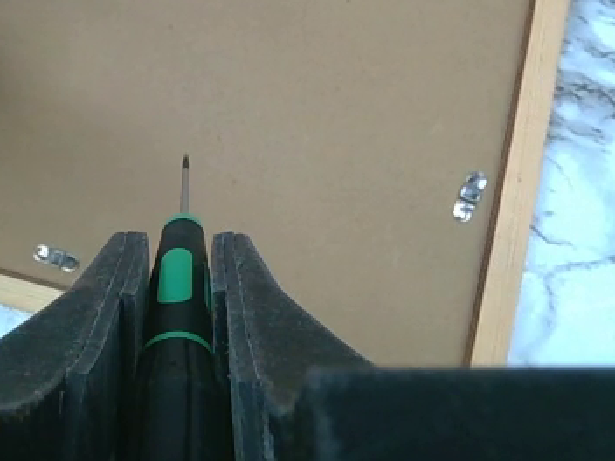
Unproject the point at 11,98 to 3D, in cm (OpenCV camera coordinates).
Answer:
(-15.2, -6.7, 33.3)

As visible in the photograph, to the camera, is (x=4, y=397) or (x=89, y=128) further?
(x=89, y=128)

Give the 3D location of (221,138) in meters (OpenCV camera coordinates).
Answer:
(-0.042, -0.044, 0.328)

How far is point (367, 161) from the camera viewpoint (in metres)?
0.325

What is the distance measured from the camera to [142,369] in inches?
4.22

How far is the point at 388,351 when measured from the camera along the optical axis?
322 mm

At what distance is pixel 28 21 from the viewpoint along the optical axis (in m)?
0.336

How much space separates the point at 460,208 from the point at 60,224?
0.190 m

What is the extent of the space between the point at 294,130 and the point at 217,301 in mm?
224

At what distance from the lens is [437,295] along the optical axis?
322 mm

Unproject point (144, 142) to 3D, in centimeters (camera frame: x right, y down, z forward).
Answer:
(-8.0, -4.3, 32.9)

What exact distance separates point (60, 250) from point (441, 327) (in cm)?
18.2

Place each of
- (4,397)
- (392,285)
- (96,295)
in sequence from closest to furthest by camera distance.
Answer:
(4,397)
(96,295)
(392,285)

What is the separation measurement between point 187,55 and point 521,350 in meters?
0.207

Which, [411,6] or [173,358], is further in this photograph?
[411,6]

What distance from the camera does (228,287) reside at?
110 mm

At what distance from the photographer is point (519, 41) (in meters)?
0.328

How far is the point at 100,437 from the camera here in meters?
0.080

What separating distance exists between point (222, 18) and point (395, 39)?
85 mm

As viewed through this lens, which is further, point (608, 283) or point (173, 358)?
point (608, 283)

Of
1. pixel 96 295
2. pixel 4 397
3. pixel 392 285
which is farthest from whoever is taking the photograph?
pixel 392 285

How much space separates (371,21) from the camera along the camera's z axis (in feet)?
1.084
